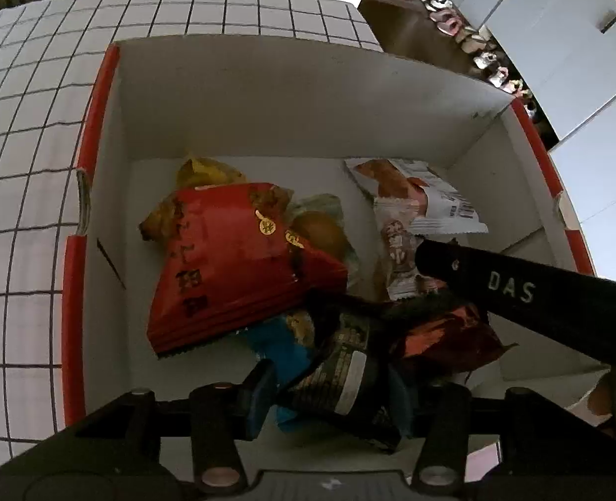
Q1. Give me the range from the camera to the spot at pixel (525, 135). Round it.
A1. 0.22 m.

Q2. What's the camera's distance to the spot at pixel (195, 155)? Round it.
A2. 0.25 m.

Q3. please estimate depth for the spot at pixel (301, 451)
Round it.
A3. 0.19 m.

